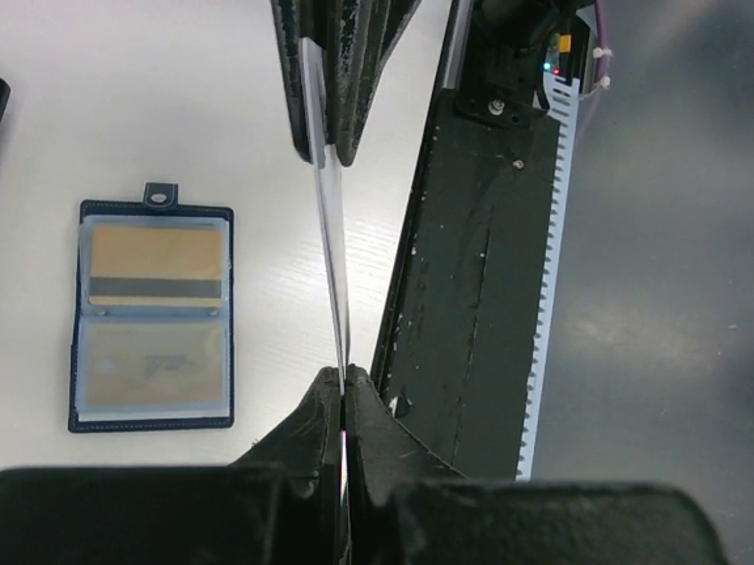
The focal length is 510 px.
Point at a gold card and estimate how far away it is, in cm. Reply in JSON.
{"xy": [161, 365], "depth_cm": 34.3}
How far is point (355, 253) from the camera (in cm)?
39.6
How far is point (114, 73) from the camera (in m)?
0.373
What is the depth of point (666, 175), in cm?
47.8
